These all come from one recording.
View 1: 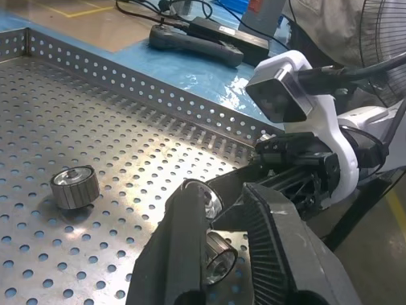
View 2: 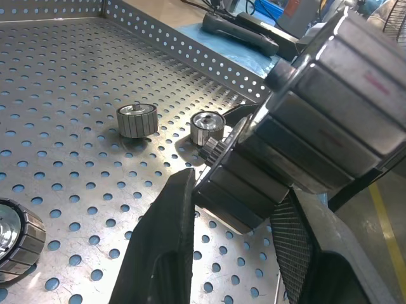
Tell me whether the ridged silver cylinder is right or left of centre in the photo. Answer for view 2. Left
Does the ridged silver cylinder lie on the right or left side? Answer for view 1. Left
